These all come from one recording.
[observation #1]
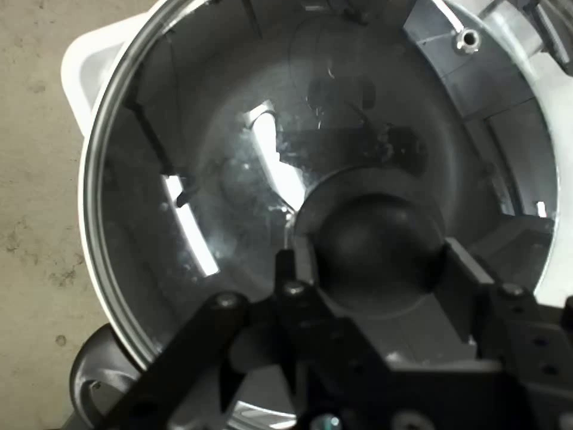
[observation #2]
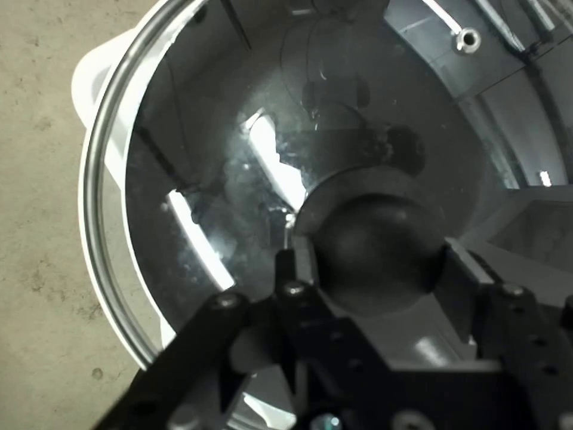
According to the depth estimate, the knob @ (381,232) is 161 mm from the camera.
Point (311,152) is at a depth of 212 mm.
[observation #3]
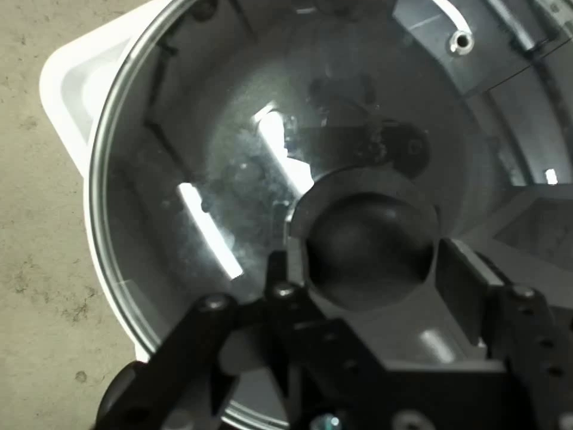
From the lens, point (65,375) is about 1405 mm away.
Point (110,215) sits 221 mm from the camera.
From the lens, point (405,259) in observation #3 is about 162 mm away.
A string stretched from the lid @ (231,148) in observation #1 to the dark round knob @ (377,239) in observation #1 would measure 91 mm.
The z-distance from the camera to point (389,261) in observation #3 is 163 mm.
